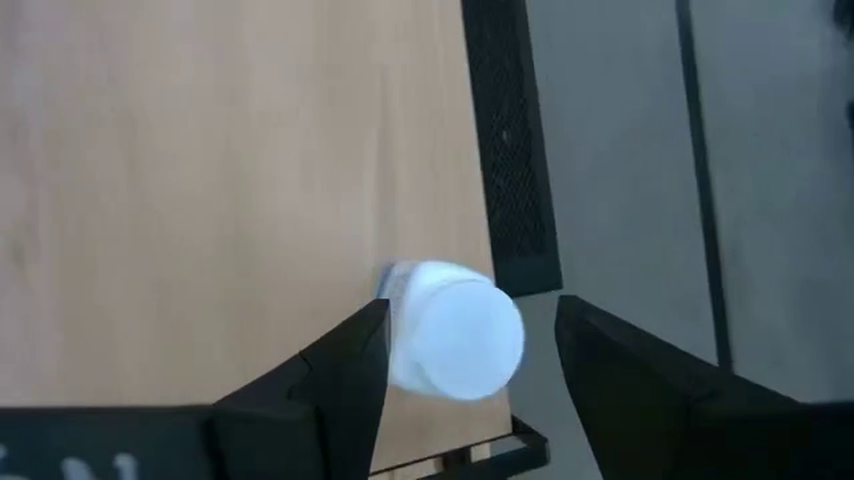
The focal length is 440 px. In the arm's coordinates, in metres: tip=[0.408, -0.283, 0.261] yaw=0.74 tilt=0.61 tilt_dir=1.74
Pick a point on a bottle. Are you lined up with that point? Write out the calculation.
Bottle: pixel (455, 331)
Spot straight below the gripper: (424, 313)
Error right in the image ≈ 0.011 m
Error up in the image ≈ -0.006 m
Image right, in the arm's axes = (cos(yaw), sin(yaw)) = (cos(0.74), sin(0.74)) = (0.738, 0.674)
Image up, in the arm's axes = (-sin(yaw), cos(yaw)) = (-0.674, 0.738)
Move = error right · image right + error up · image up = 0.011 · (0.738, 0.674) + (-0.006) · (-0.674, 0.738) = (0.012, 0.003) m
Goal = tip + move = (0.408, -0.283) + (0.012, 0.003) = (0.420, -0.280) m
Length of the move = √(0.012² + 0.003²) = 0.012 m
Lined up (within 0.02 m)? 0.012 < 0.02, so yes
